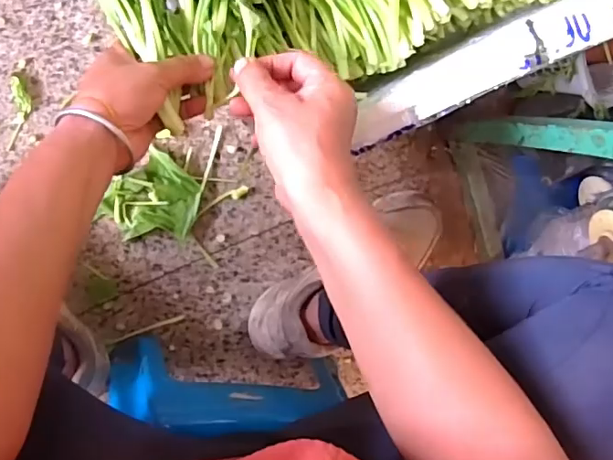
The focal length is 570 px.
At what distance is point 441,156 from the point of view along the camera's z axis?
707 mm

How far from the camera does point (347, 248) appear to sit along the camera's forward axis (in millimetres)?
323

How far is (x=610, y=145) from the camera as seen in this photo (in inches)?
15.77

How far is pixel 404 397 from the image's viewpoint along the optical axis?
30.6 centimetres

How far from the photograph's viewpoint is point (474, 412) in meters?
0.280

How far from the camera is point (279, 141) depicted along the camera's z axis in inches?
13.48

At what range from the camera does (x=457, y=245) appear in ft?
2.391

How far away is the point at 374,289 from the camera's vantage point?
31.7 cm

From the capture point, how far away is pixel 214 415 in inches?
19.11
